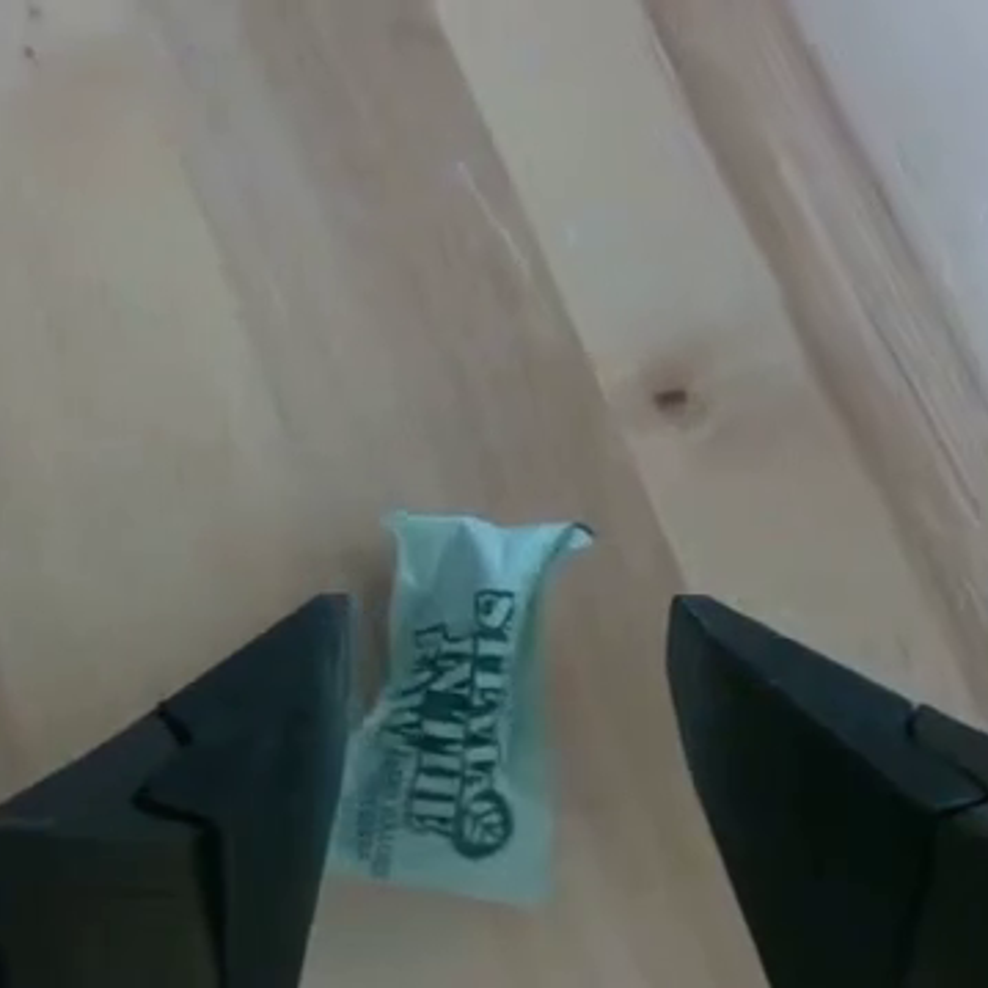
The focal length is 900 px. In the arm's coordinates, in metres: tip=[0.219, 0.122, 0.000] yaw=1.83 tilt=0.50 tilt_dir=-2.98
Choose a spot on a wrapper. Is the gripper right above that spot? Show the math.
Wrapper: pixel (458, 700)
Spot straight below the gripper: (526, 642)
Error right in the image ≈ -0.009 m
Error up in the image ≈ -0.007 m
Image right, in the arm's axes = (cos(yaw), sin(yaw)) = (cos(1.83), sin(1.83)) = (-0.256, 0.967)
Image up, in the arm's axes = (-sin(yaw), cos(yaw)) = (-0.967, -0.256)
Move = error right × image right + error up × image up = -0.009 × (-0.256, 0.967) + (-0.007) × (-0.967, -0.256) = (0.009, -0.007) m
Goal = tip + move = (0.219, 0.122) + (0.009, -0.007) = (0.228, 0.115) m
Distance to move = √(0.009² + (-0.007)²) = 0.011 m
Lined up (within 0.02 m)? 0.011 < 0.02, so yes
